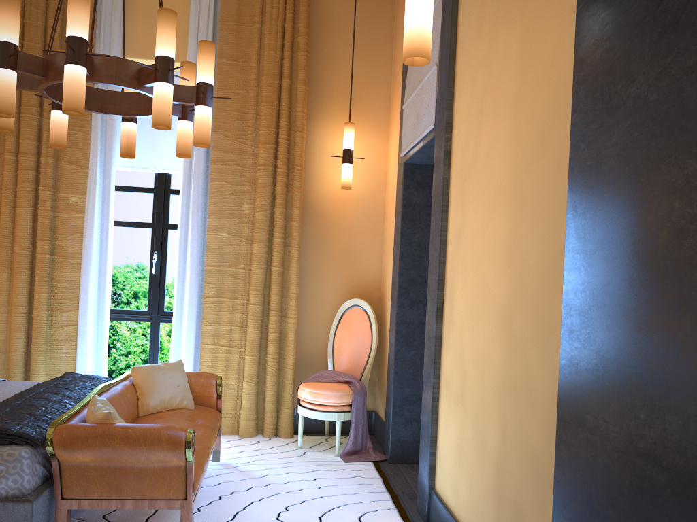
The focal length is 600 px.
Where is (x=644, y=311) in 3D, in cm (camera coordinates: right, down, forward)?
(56, 7, 114)

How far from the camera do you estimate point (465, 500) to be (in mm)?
2746

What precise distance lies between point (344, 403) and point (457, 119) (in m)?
2.21

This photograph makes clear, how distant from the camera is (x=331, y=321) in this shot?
16.7ft

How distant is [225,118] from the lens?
15.8 feet

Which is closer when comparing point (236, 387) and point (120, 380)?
point (120, 380)

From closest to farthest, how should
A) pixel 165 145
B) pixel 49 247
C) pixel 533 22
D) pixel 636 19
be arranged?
pixel 636 19 < pixel 533 22 < pixel 49 247 < pixel 165 145

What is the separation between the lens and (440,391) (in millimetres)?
3252

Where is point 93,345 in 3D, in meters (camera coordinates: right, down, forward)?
(-2.01, 0.57, 4.76)

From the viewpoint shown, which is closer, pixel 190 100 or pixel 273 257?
pixel 190 100

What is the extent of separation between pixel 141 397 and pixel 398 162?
2.43 metres

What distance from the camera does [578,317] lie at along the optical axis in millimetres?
1379

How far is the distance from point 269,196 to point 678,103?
12.9 ft

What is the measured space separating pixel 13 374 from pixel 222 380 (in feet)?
5.07

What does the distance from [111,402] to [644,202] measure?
2.96 metres

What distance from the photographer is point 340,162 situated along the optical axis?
509cm

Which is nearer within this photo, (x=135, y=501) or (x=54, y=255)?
(x=135, y=501)

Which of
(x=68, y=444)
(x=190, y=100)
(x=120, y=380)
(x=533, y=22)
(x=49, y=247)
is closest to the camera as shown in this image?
(x=533, y=22)

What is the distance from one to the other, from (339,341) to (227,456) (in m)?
1.25

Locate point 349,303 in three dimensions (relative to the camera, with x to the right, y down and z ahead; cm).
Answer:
(1, 24, 495)

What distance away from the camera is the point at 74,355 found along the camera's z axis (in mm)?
4694

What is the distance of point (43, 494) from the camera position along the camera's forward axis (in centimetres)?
257

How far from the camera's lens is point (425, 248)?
4.35m
